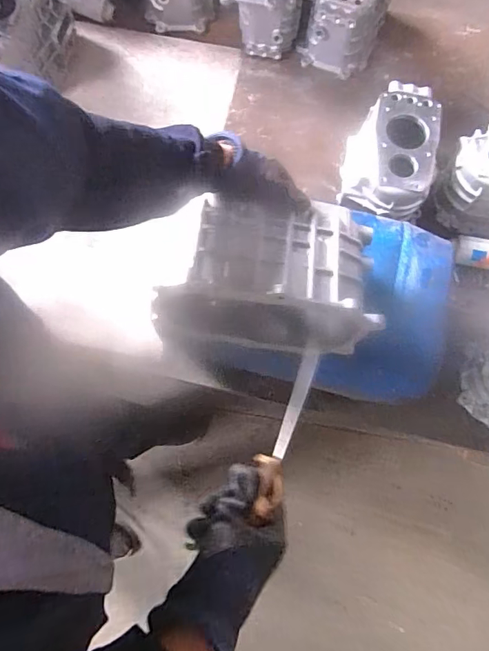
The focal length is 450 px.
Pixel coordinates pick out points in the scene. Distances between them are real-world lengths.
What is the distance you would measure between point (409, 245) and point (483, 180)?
25.2 cm

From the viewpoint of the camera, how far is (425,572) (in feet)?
3.962

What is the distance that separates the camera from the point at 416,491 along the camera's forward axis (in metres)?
1.253

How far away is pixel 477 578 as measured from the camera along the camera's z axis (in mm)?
1193

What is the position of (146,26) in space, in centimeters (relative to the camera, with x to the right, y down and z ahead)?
(-24.3, -76.4, 110.0)

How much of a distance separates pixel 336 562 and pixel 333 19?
1.290m

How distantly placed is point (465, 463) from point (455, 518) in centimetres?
14.3

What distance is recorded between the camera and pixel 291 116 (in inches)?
40.84

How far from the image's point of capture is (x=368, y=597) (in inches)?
46.76

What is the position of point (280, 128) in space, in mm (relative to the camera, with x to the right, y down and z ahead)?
(88, -471, 1033)

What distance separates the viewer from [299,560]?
3.924 feet

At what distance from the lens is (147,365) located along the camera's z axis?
0.868 metres

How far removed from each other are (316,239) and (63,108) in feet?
1.069

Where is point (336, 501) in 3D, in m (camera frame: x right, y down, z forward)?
(0.250, 0.455, 1.235)

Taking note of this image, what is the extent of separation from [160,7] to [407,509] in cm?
142.1

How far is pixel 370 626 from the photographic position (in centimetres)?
116.5

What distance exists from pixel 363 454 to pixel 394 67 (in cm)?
99.9

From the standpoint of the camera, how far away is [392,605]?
1.185m
